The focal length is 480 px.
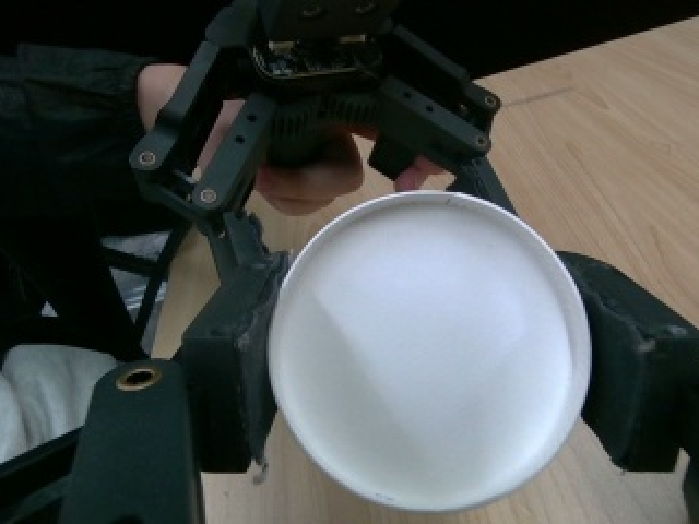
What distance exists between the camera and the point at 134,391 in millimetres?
66

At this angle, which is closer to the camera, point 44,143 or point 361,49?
point 361,49

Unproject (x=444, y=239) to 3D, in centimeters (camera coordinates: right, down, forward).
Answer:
(1.7, -0.4, 8.1)

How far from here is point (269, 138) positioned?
7.04 inches

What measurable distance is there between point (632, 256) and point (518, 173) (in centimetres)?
12.0

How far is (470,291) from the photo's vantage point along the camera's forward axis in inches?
3.15

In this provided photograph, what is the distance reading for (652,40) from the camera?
1.561 feet

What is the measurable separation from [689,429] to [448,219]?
48mm

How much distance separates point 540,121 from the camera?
1.381ft

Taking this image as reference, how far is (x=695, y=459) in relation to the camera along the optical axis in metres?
0.07

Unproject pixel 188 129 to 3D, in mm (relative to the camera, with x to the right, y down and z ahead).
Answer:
(-57, -47, 174)

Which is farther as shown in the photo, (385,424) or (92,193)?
(92,193)

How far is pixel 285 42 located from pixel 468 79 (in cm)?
7.5

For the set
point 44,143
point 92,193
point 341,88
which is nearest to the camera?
point 341,88

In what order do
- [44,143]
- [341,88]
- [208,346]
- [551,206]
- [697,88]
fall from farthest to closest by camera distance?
[697,88], [551,206], [44,143], [341,88], [208,346]

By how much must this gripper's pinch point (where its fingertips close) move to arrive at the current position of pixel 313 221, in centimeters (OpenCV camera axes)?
(-4.6, -4.0, 29.0)

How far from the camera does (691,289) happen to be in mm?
260

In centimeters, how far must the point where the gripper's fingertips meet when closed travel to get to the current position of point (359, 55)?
11.4

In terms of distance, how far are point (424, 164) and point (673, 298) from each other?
0.18 m

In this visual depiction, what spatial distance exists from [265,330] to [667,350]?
6.2cm

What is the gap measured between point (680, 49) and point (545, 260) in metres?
0.52

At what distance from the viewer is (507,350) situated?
78mm

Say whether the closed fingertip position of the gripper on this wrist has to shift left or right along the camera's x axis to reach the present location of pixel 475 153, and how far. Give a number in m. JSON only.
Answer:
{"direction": "right", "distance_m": 0.033}

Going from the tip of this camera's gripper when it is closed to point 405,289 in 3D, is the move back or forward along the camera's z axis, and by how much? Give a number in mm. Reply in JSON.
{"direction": "back", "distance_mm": 30}

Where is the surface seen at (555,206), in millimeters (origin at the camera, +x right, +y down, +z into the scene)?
(151, -41, 338)

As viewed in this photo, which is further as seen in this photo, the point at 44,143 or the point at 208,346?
the point at 44,143

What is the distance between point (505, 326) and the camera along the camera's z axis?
0.08m
